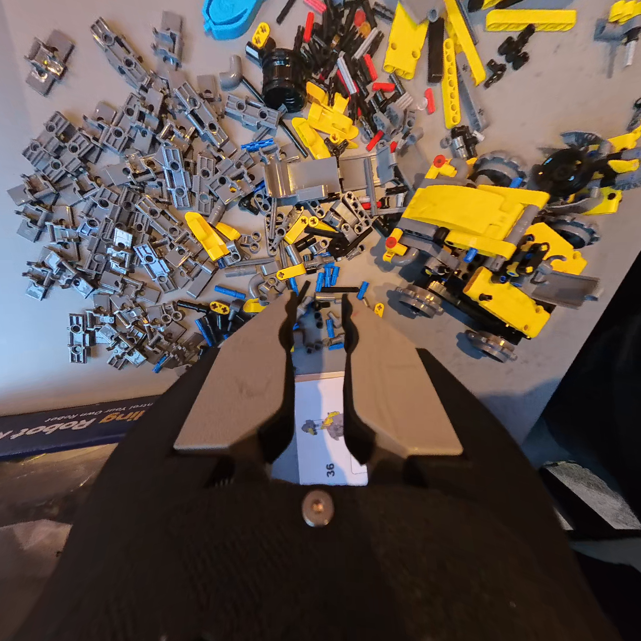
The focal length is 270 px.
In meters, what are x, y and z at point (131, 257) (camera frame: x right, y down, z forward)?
(-0.135, -0.045, 0.191)

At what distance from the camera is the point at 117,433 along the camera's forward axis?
0.17 metres

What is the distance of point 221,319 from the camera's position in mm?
214

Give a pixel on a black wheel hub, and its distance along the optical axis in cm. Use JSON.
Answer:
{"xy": [282, 83], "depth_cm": 16.7}

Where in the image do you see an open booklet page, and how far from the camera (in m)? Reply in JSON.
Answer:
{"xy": [322, 433], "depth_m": 0.245}

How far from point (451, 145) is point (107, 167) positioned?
0.843 feet

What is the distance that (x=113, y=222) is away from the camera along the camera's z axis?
18.3 cm

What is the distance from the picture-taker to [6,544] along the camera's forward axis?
14.1 centimetres

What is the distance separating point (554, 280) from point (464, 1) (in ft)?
0.71

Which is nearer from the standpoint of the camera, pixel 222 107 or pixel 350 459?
pixel 222 107

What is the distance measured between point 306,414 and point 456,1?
0.34m

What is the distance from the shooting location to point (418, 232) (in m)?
0.19

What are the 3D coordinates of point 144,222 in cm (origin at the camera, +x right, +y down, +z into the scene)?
(-12.5, -6.9, 19.0)

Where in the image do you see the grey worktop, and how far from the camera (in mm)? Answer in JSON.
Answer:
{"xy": [41, 347], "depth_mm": 205}

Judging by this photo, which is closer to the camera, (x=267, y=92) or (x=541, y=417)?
(x=267, y=92)

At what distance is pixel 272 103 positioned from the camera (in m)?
0.19

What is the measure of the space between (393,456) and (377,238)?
0.19 metres

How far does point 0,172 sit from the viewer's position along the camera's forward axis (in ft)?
0.59

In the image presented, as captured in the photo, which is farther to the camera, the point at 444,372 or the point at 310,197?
the point at 310,197

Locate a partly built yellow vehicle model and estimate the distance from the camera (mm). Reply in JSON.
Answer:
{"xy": [485, 242], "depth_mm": 160}

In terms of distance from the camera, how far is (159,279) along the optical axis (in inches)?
7.93
